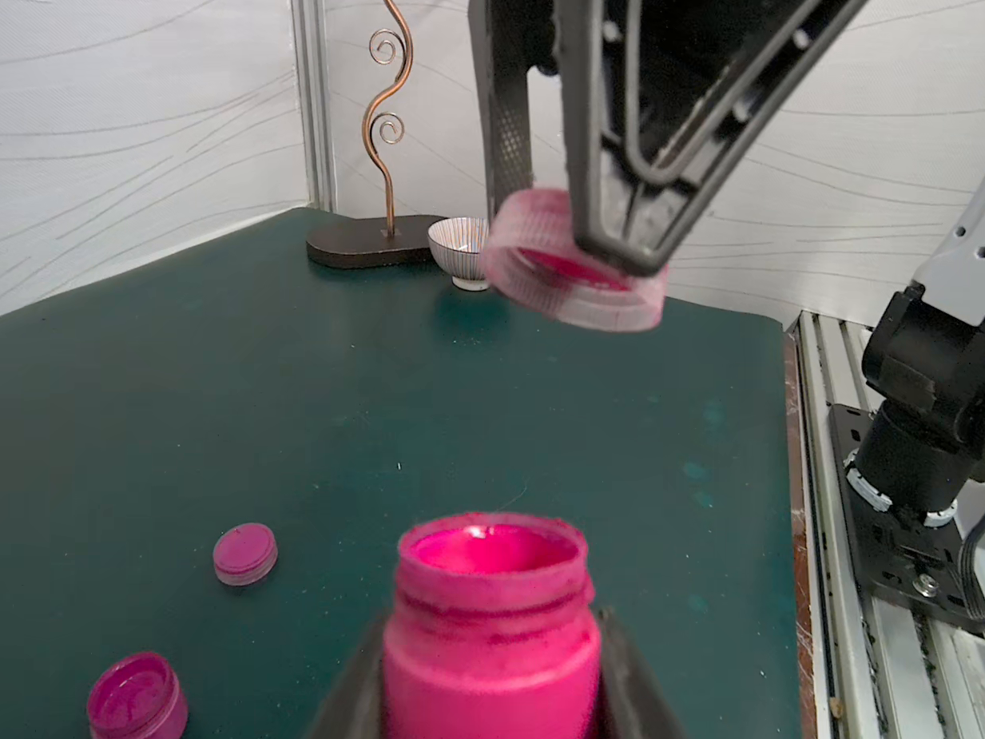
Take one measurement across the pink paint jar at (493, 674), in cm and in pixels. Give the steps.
True span ≈ 3.0 cm
Endpoints: (382, 674), (598, 675)
Apparent span = √((598 − 382)² + (675 − 674)²) = 216 px
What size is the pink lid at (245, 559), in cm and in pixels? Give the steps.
True span ≈ 3.3 cm
Endpoints: (239, 525), (250, 583)
Apparent span = √((250 − 239)² + (583 − 525)²) = 59 px
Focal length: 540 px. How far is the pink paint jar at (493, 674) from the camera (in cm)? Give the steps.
Distance = focal length × true span / apparent span = 540 × 3.0 / 216 = 7.5 cm
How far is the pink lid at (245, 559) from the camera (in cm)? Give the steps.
Distance = focal length × true span / apparent span = 540 × 3.3 / 59 = 30.2 cm
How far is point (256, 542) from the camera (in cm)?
31.4
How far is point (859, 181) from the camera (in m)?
0.59
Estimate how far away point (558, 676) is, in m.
0.07
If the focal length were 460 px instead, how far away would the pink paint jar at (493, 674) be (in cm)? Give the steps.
Distance = focal length × true span / apparent span = 460 × 3.0 / 216 = 6.4 cm
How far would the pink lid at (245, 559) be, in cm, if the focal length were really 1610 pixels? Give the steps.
Distance = focal length × true span / apparent span = 1610 × 3.3 / 59 = 90.1 cm
